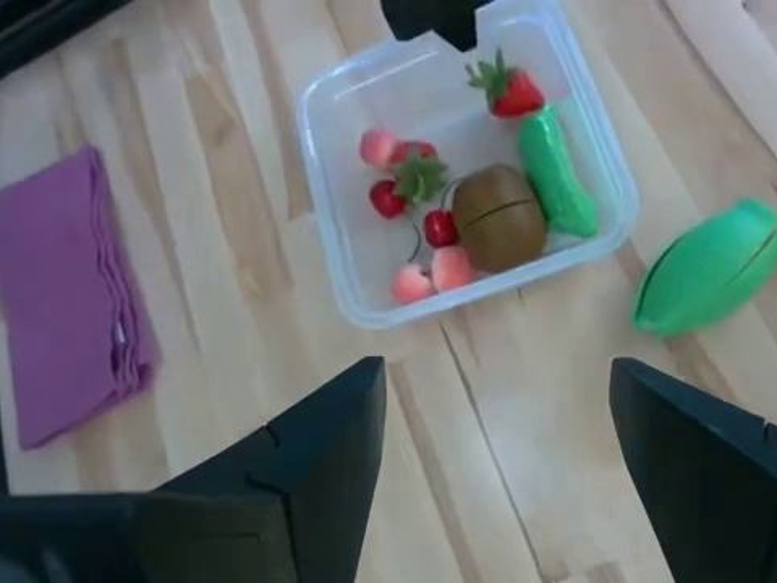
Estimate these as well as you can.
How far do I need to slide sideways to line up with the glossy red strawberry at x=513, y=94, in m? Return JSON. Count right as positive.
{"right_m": 0.022}
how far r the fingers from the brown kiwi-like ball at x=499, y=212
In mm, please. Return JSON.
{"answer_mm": 198}
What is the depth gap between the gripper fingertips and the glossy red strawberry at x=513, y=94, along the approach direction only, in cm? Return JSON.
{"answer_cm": 26.2}
